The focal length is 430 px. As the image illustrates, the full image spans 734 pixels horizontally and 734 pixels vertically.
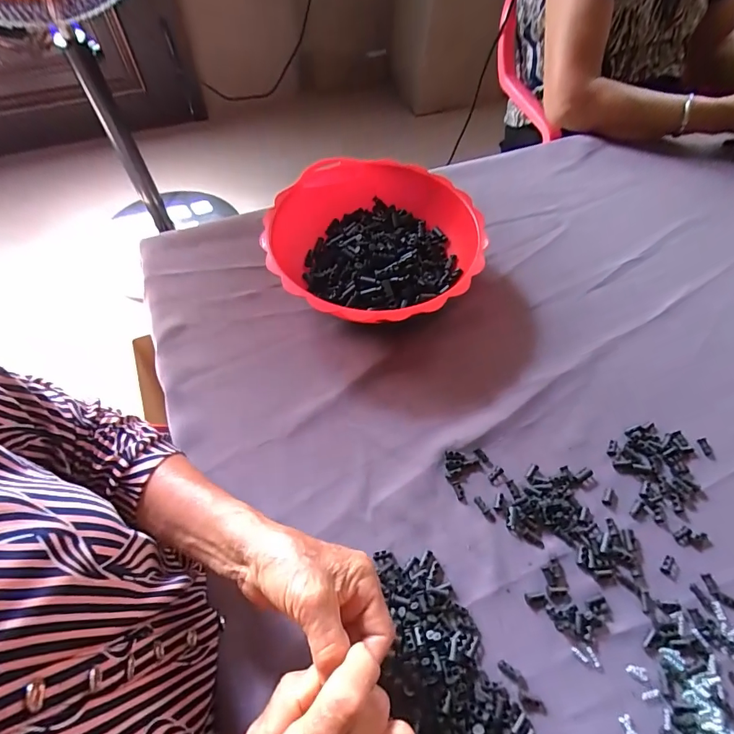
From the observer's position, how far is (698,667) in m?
0.336

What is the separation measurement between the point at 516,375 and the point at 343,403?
0.622 ft

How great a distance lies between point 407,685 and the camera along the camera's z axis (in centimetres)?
31.5

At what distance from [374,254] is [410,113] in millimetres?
1320

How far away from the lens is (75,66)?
1.144 meters

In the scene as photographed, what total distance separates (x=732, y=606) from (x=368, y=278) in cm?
43.4

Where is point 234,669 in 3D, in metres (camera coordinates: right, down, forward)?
(-0.103, 0.235, 0.335)

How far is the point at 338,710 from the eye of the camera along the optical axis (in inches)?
8.14

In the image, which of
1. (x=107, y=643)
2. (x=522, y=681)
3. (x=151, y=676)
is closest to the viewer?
(x=107, y=643)

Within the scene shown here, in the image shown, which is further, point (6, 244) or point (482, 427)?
point (6, 244)

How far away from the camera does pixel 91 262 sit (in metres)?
1.569

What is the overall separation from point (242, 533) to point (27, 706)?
0.405ft

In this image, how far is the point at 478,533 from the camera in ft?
1.267

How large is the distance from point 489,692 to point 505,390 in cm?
26.3

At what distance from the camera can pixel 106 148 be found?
56.88 inches

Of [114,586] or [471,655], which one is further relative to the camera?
[471,655]

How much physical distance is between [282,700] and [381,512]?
173 mm

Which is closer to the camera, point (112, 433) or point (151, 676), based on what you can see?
point (151, 676)

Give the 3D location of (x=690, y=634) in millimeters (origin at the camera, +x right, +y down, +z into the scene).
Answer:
(261, 215, 348)

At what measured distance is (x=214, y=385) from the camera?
0.467 meters

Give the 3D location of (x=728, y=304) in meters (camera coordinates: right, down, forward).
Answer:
(0.440, -0.076, 0.526)

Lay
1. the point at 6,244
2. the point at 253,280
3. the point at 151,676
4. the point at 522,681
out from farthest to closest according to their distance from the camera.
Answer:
the point at 6,244 > the point at 253,280 > the point at 522,681 > the point at 151,676

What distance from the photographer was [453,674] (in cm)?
32.0
